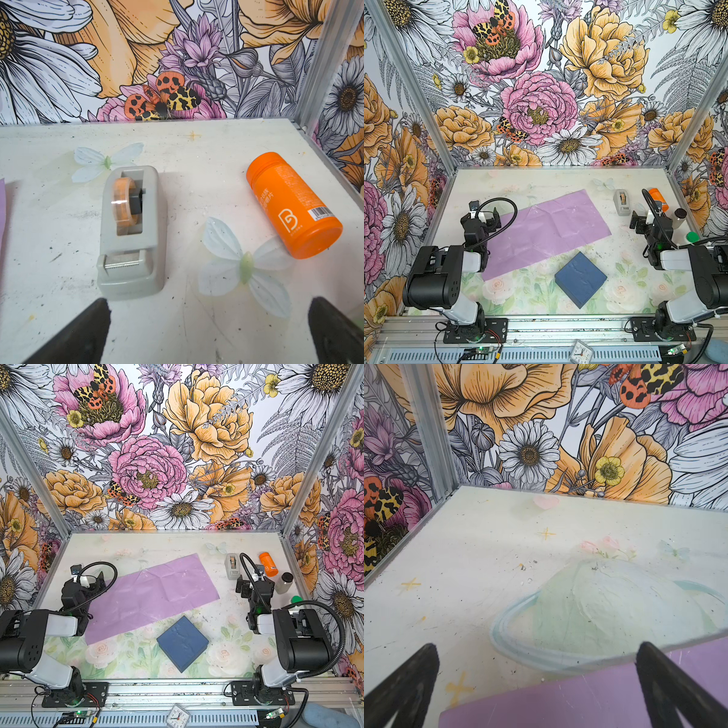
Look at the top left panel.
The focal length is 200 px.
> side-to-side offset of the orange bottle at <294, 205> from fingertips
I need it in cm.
right: 8
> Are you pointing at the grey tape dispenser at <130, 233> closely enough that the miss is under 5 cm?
No.
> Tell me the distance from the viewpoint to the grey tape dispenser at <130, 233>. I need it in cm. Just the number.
19
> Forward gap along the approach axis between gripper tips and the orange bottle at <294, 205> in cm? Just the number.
10
